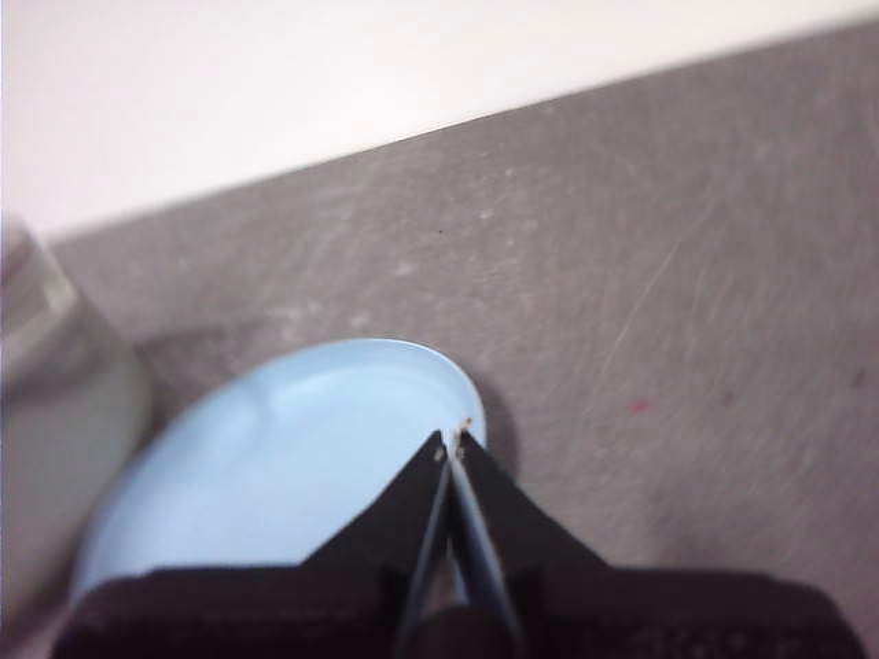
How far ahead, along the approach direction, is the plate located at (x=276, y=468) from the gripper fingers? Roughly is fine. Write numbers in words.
One hundred sixty-seven millimetres

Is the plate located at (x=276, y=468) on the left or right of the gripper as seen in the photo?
Left

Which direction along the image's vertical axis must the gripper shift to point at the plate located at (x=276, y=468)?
Down

